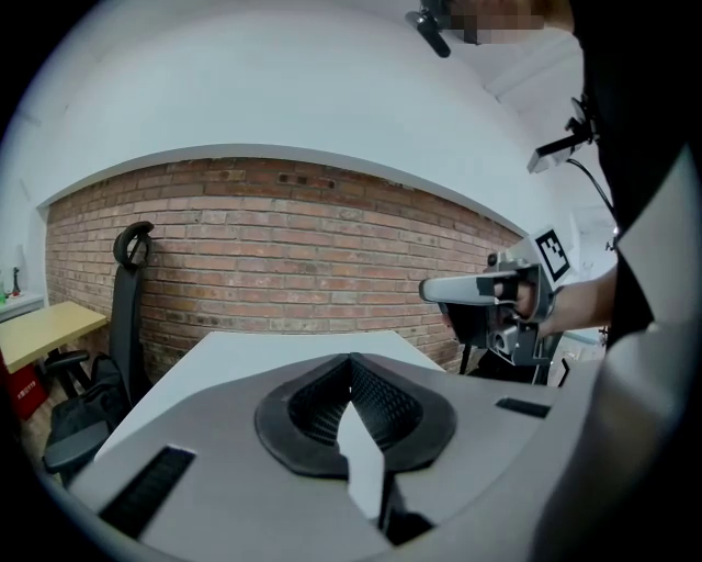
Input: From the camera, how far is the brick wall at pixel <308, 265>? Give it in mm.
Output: Approx. 652 mm
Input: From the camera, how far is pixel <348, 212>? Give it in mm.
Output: Approx. 673 mm
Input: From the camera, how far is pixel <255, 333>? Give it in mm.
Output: Approx. 615 mm
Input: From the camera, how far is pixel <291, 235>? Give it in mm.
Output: Approx. 622 mm
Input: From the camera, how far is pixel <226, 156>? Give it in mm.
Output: Approx. 458 mm
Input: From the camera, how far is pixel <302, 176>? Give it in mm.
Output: Approx. 602 mm
